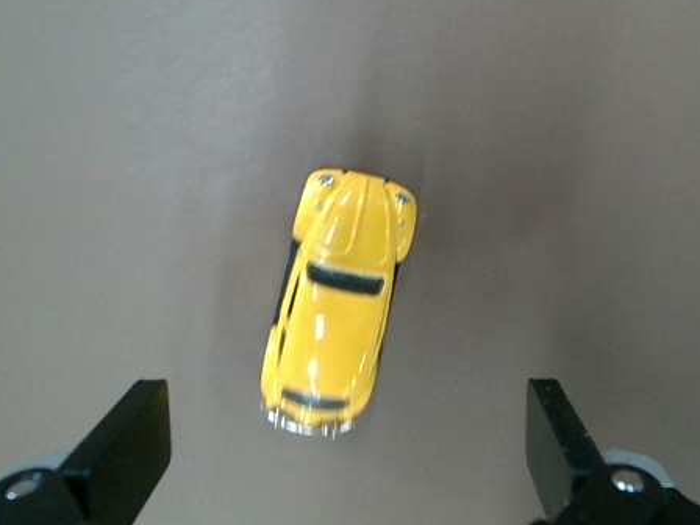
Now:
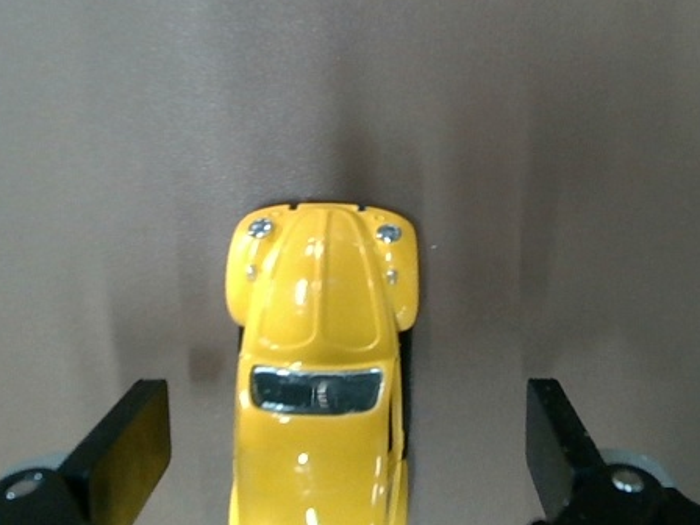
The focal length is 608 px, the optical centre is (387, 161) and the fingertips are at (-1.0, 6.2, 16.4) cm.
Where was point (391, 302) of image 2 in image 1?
[397, 239]
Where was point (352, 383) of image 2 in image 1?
[367, 280]
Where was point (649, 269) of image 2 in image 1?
[552, 249]
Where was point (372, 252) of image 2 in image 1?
[391, 208]
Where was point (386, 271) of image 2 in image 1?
[397, 220]
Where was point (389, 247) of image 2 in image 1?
[401, 207]
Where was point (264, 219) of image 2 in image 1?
[328, 176]
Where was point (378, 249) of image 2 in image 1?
[394, 207]
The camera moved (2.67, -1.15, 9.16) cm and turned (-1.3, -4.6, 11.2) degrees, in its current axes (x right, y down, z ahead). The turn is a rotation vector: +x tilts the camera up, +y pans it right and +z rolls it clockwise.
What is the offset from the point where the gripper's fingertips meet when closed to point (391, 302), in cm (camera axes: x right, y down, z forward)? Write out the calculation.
Same point in image 1: (397, 239)
Lens distortion: small
Without the rotation = (397, 239) rotated by (1.3, 4.6, -11.2) degrees = (459, 217)
Shift in y = 217 - 302 = -85 px
Pixels from centre = 217 - 161 = 56 px
Depth = (focal length × move down - pixels from centre × move ahead) / shift = (608 × (-1.15) - 56 × 9.16) / (-85) = (-699.2 - 512.96) / (-85) = -1212.16 / (-85) = 14.3 cm
Right of the camera = (x - centre x) × depth / focal length = (391 - 387) × 14.3 / 608 = 0.1 cm
Down from the camera = (y - centre y) × depth / focal length = (302 - 161) × 14.3 / 608 = 3.3 cm
From the fingertips = (right, down, depth) - fingertips = (0.1, 3.3, 14.3) - (-1.0, 6.2, 16.4) = (1.1, -2.9, -2.1) cm
Between the fingers? no
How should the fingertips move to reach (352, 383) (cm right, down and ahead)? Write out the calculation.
Same point in image 1: (367, 280)
Lens distortion: small
Without the rotation = (367, 280) rotated by (1.3, 4.6, -11.2) degrees = (438, 263)
Shift in y = 263 - 383 = -120 px
Pixels from centre = 263 - 161 = 102 px
Depth = (focal length × move down - pixels from centre × move ahead) / shift = (608 × (-1.15) - 102 × 9.16) / (-120) = (-699.2 - 934.32) / (-120) = -1633.52 / (-120) = 13.6 cm
Right of the camera = (x - centre x) × depth / focal length = (352 - 387) × 13.6 / 608 = -0.8 cm
Down from the camera = (y - centre y) × depth / focal length = (383 - 161) × 13.6 / 608 = 5.0 cm
From the fingertips = (right, down, depth) - fingertips = (-0.8, 5.0, 13.6) - (-1.0, 6.2, 16.4) = (0.2, -1.2, -2.8) cm
Between the fingers? maybe
